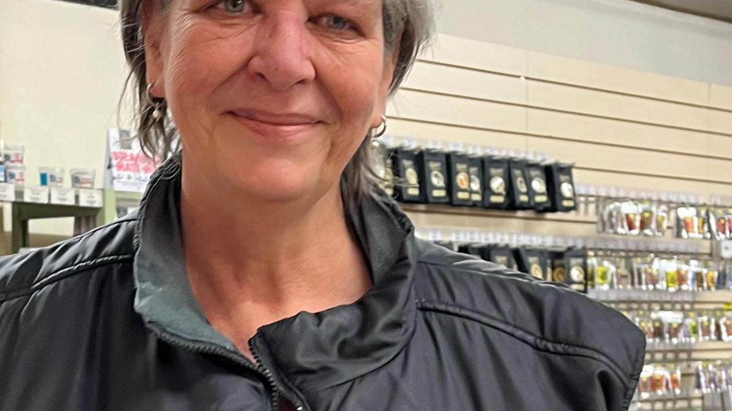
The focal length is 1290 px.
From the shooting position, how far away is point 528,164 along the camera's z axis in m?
6.26

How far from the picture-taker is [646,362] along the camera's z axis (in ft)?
22.7

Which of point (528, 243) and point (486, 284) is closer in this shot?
point (486, 284)

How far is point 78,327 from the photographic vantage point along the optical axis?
138 centimetres

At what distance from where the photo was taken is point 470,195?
5.92 metres

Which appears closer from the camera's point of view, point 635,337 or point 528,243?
point 635,337

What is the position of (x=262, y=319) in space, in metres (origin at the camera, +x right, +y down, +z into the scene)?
(-0.11, 0.13, 1.42)

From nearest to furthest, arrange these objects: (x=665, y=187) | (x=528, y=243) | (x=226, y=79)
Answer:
(x=226, y=79) → (x=528, y=243) → (x=665, y=187)

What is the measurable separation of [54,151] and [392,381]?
4126 millimetres

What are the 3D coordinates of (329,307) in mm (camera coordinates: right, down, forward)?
(-41, 114, 1455)

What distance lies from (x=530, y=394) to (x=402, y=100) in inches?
178

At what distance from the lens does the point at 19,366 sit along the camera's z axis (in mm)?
1348

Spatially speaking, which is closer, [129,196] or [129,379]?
[129,379]

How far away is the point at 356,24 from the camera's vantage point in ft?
4.42

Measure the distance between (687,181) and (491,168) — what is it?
6.45 feet

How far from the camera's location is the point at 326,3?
1.32 m

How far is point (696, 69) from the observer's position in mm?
8430

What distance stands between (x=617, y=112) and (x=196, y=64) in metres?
5.97

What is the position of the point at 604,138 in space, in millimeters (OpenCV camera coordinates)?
(1260, -355, 6976)

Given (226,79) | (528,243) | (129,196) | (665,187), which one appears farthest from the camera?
(665,187)

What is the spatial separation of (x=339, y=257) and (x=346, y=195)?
0.31 feet

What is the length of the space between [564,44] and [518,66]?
1.19 metres

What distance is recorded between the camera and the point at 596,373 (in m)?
1.43
